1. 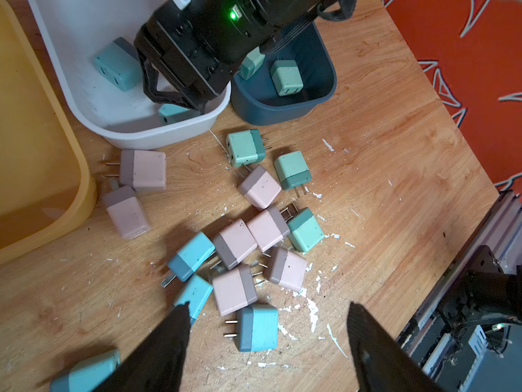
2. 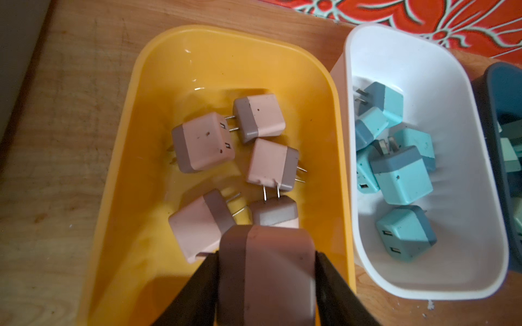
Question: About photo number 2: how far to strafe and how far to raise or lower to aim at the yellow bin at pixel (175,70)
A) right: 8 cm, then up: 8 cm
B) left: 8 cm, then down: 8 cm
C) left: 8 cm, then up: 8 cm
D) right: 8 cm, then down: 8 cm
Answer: C) left: 8 cm, then up: 8 cm

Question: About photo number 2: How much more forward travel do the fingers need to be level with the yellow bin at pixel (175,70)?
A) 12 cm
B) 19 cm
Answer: A) 12 cm

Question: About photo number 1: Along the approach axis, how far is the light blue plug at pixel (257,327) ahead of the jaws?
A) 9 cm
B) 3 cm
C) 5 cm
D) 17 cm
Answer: A) 9 cm

